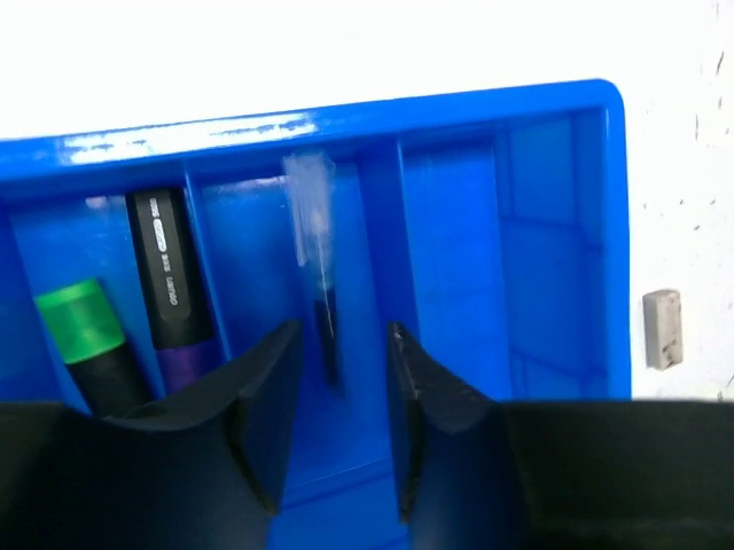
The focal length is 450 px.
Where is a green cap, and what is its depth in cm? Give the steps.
Pixel: (83, 323)
Endpoints: (64, 288), (98, 354)
Apparent span = sqrt((98 - 64)^2 + (354 - 288)^2) = 74 px
Physical span ≈ 3.2 cm
Depth = focal length * physical span / apparent span = 450 * 3.2 / 74 = 19.5 cm
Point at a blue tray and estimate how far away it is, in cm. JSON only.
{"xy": [479, 201], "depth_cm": 26.1}
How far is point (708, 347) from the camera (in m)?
0.339
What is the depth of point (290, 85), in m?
0.224
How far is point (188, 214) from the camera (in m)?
0.209
